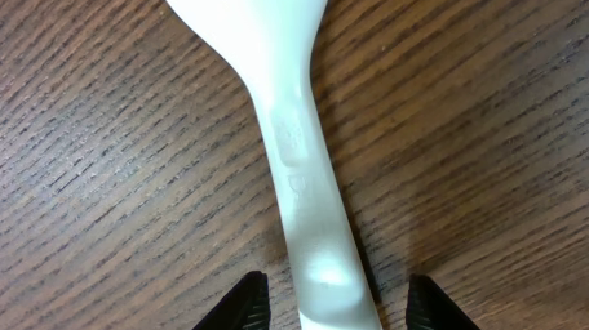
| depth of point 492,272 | 9.9 cm |
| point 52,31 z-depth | 9.2 cm |
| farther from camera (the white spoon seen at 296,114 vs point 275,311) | point 275,311 |
